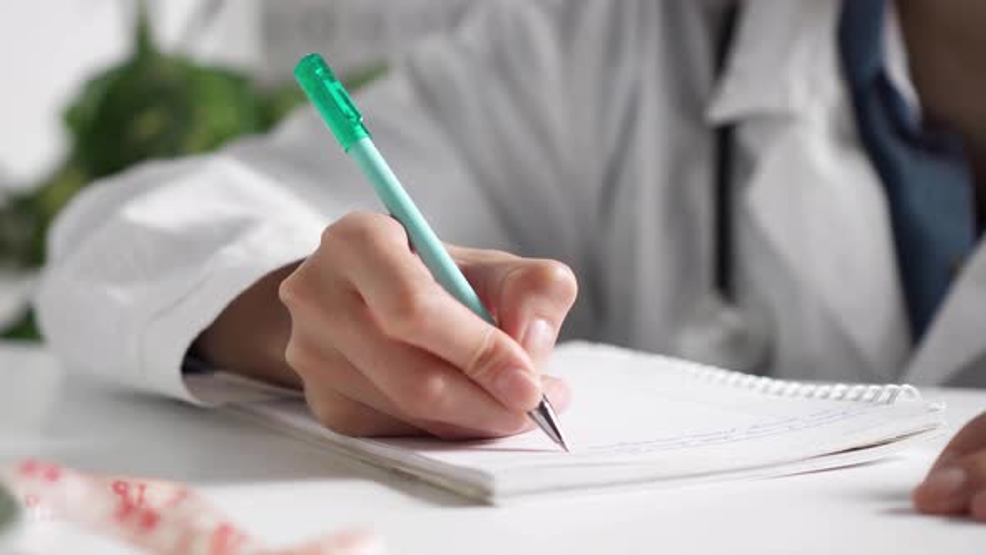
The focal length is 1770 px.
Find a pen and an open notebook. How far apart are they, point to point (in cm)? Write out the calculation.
Pen: pixel (398, 198), depth ≈ 53.7 cm
Open notebook: pixel (650, 428), depth ≈ 53.9 cm
Gap in the image plane ≈ 10.4 cm
Depth gap = 53.9 - 53.7 = 0.2 cm
Total distance = √(gap in the image plane² + depth gap²) = √(10.4² + 0.2²) = 10.4 cm
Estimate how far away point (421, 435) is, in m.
0.55
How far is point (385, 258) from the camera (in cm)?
51.8
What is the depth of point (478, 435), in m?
0.54
